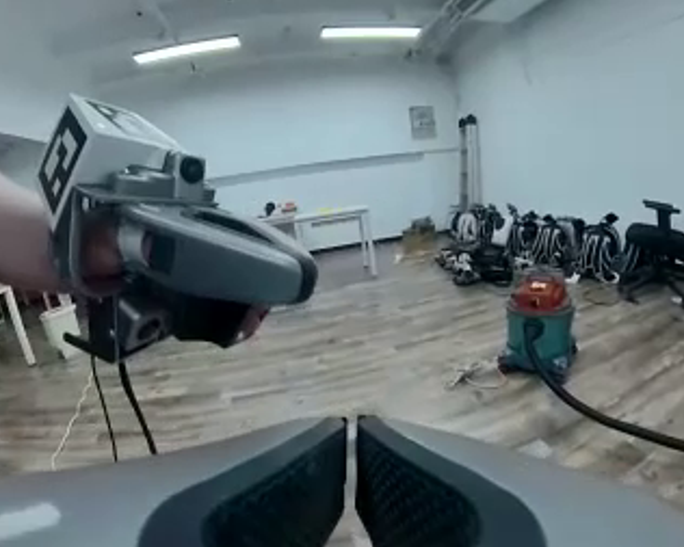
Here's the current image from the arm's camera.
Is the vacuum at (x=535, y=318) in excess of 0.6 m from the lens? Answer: yes
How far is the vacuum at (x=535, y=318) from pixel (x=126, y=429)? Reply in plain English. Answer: It's about 2.02 m.
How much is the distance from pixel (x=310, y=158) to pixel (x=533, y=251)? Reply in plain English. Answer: 3.29 m or so.
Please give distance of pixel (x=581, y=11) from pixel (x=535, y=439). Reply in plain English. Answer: It's about 3.81 m.
